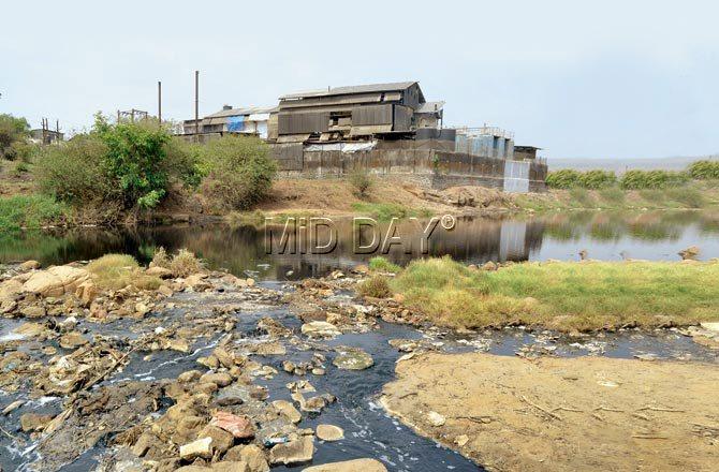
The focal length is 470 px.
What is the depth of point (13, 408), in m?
7.26
